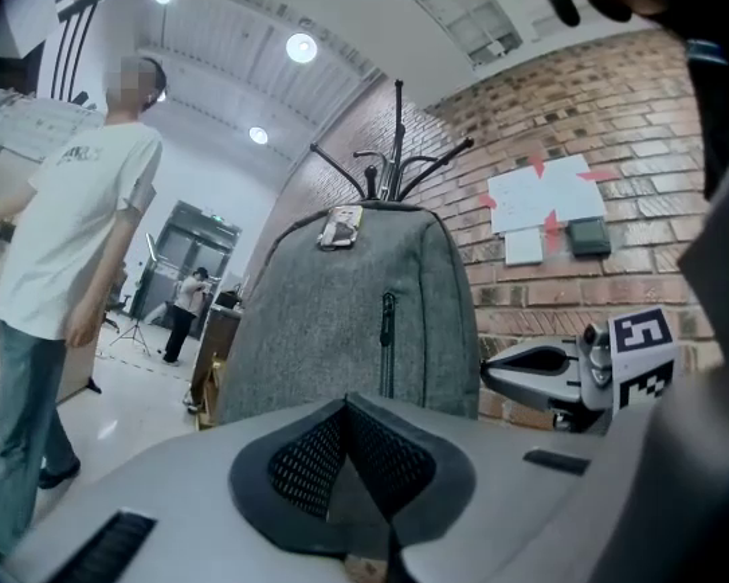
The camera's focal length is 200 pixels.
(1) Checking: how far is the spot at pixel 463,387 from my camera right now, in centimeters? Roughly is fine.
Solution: Approximately 16 centimetres.
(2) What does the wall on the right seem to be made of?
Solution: It seems to be made of reddish-brown bricks.
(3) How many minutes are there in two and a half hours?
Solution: 150 minutes.
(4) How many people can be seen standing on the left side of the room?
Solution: Two people.
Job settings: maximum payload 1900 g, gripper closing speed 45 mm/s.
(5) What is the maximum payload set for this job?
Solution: The maximum payload is 1900 g.
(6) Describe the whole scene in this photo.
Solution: A grey bag hangs in front of a black stand with several arms, with gripper jaws close to the camera below it. A brick wall with papers taped to it is on the right. On the left, people stand in a bright room with a white floor and ceiling lights.
